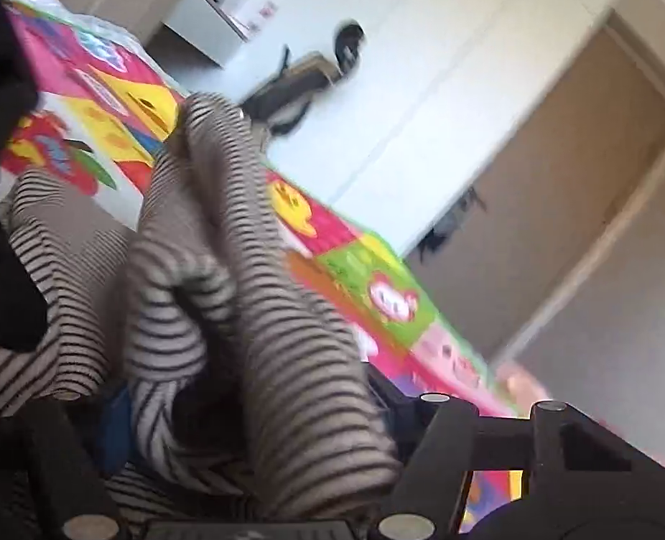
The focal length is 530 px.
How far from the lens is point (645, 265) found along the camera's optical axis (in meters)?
2.329

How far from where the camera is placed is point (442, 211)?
2306 mm

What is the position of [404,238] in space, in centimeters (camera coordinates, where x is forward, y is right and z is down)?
(232.5, 31.5, -13.6)

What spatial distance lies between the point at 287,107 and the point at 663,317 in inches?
70.92

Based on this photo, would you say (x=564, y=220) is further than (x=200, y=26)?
Yes

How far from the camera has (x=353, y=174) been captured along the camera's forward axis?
2.298 m

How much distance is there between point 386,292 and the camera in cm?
84.7

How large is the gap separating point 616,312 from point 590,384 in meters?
0.423

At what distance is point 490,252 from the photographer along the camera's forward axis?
282.6 cm

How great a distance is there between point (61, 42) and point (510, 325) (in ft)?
9.105

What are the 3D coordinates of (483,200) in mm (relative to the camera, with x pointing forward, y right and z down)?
(2752, 805, -354)

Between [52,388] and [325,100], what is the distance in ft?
7.462

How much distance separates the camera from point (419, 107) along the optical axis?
2.242 meters

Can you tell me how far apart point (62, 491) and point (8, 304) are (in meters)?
0.068

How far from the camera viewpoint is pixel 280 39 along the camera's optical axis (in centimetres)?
223.2

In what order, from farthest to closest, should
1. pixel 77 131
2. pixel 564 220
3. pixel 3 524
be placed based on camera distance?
1. pixel 564 220
2. pixel 77 131
3. pixel 3 524

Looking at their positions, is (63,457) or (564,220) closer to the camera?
(63,457)

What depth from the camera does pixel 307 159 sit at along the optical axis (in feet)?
7.544

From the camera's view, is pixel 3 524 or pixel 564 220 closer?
pixel 3 524

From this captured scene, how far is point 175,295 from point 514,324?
118.84 inches

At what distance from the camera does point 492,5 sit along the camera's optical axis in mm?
2150

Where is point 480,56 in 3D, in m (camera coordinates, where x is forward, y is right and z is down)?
(2.190, 0.679, -0.924)

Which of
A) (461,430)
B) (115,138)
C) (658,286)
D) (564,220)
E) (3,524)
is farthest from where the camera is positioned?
(564,220)
